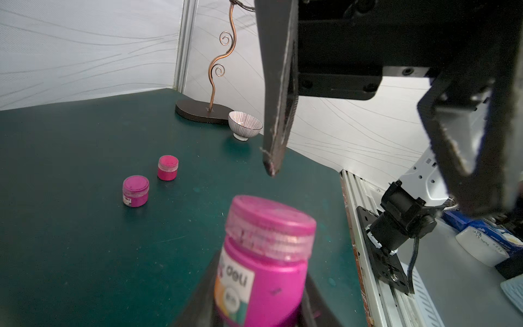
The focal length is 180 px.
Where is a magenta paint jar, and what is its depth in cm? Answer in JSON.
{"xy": [268, 283], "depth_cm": 6.0}
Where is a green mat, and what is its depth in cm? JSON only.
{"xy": [70, 240], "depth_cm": 21.8}
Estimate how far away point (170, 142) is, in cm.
43.9
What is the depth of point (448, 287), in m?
0.394
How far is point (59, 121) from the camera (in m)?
0.362
